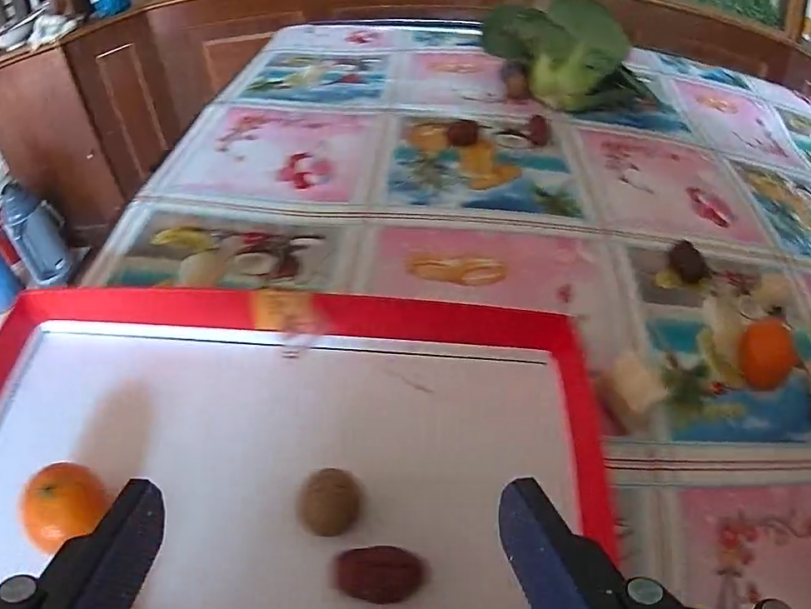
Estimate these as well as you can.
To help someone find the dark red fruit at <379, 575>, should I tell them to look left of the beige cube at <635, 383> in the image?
yes
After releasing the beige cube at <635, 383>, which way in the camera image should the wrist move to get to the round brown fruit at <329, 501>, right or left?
left
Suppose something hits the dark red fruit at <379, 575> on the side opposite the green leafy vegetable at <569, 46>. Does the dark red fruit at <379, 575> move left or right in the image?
right
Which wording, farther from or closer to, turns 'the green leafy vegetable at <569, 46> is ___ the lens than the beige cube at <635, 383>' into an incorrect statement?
closer to
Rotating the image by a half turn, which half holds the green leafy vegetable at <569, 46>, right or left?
left
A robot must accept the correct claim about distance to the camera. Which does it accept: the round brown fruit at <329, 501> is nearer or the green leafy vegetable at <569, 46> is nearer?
the round brown fruit is nearer
